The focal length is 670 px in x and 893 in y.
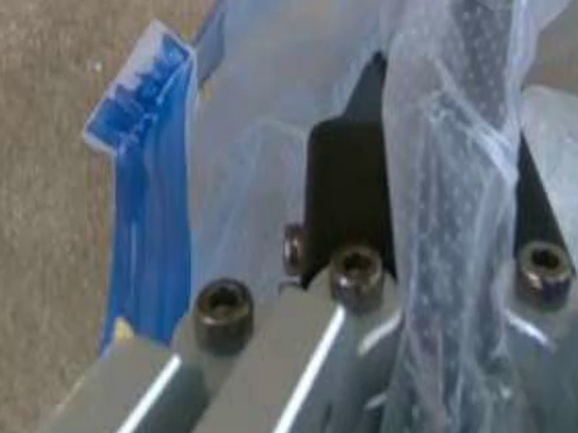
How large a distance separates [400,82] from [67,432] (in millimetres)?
63

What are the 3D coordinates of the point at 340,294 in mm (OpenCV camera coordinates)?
(8, 8, 98)

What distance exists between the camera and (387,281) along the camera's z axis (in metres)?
0.101

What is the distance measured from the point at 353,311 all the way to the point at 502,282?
2.3 cm

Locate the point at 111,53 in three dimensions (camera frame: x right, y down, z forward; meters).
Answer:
(-0.129, -0.090, 0.491)

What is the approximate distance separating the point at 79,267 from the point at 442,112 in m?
0.410

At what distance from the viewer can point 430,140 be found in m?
0.104

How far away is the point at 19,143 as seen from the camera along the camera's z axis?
0.469 meters

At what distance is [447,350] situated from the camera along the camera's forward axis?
96 mm

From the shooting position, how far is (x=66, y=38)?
483 millimetres

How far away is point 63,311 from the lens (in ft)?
1.545

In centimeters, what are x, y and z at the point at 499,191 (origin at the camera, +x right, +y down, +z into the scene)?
(3.3, -0.3, 10.1)

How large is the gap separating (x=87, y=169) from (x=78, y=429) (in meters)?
0.421

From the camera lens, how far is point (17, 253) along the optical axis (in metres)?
0.465

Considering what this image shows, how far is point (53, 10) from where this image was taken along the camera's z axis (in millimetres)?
481

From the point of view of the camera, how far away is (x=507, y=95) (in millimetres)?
103

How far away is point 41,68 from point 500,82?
1.416 ft
